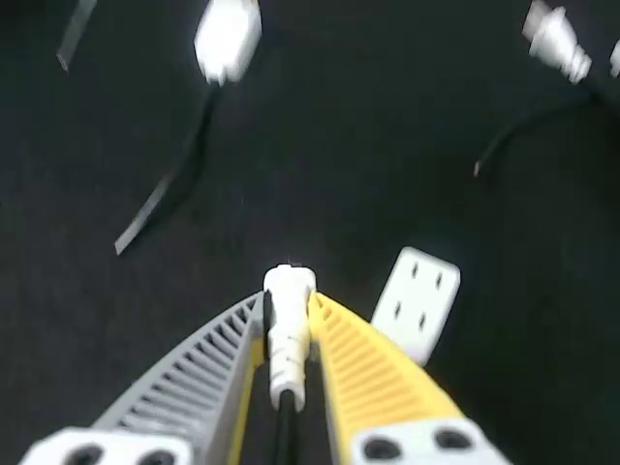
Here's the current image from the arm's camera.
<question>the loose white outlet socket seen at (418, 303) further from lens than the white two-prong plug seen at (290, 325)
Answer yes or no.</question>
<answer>Yes.</answer>
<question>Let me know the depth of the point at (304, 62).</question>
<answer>28.2 cm.</answer>
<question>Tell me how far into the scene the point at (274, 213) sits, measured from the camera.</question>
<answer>24.4 cm.</answer>
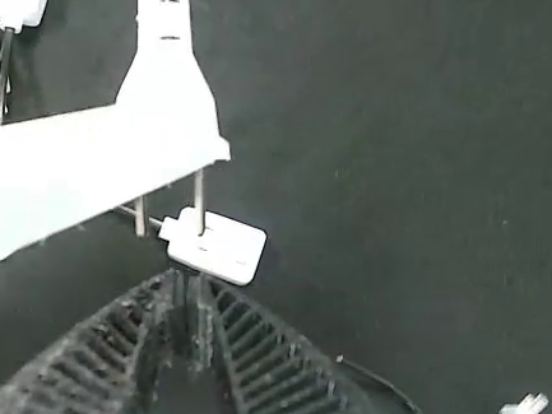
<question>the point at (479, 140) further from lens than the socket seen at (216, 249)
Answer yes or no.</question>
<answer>Yes.</answer>
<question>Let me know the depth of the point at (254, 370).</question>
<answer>10.0 cm.</answer>
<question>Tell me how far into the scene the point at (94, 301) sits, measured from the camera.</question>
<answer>31.8 cm.</answer>
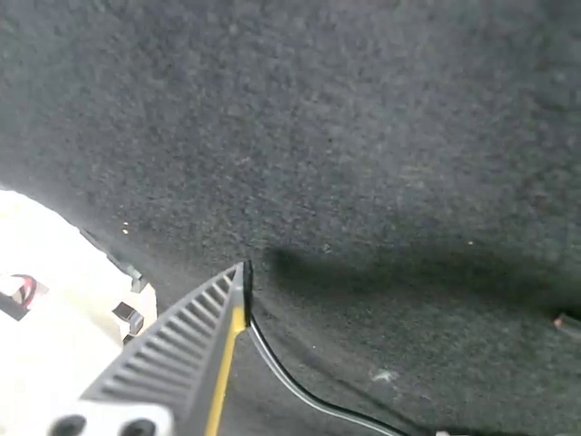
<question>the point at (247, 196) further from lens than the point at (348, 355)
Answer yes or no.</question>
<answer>No.</answer>
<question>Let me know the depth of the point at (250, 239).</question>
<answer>13.9 cm.</answer>
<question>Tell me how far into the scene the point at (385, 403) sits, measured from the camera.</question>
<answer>17.2 cm.</answer>
